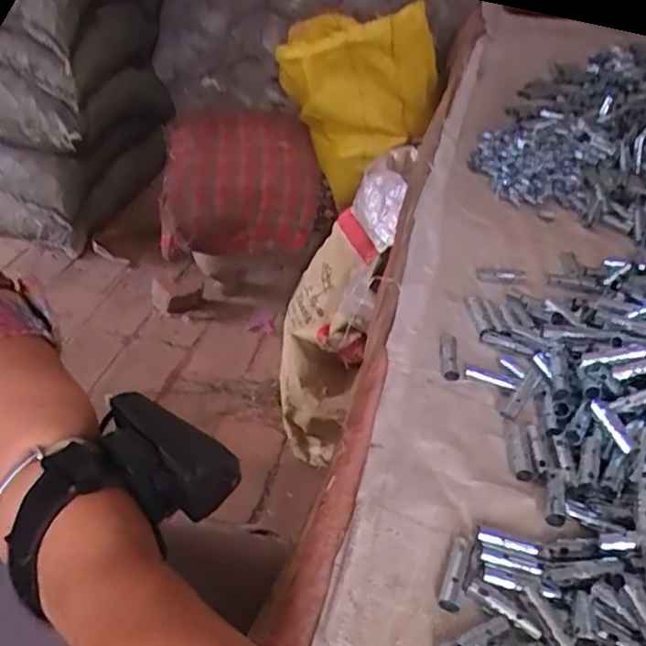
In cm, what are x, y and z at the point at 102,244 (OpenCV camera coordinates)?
(-41.2, -14.6, 120.1)

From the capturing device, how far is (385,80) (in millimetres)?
907

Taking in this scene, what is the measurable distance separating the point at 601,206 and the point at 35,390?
52.7cm

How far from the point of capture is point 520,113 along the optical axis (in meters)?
0.709

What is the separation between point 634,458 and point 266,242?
72.9 cm

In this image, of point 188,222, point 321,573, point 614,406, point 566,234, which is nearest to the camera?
point 321,573

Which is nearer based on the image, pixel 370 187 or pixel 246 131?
pixel 370 187

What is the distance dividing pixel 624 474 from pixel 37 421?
0.324m

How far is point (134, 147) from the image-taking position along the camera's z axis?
1237 millimetres

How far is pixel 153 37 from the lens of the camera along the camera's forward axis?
1.239 metres

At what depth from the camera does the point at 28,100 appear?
40.29 inches

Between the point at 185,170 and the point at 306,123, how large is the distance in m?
0.225

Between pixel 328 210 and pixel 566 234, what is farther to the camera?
pixel 328 210

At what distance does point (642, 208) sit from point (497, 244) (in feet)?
0.525

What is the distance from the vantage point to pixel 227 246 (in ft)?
3.299

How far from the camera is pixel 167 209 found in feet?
3.236

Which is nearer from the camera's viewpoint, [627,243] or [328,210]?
[627,243]

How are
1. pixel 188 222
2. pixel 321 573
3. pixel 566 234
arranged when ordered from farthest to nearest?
pixel 188 222 → pixel 566 234 → pixel 321 573

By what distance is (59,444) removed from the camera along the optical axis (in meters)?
0.285

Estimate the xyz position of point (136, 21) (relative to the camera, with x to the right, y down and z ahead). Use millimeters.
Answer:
(-331, -536, 1149)

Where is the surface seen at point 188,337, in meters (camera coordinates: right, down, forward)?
(-0.235, 0.025, 1.127)

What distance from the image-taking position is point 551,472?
38.6cm

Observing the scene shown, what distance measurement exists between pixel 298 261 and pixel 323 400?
0.392 meters
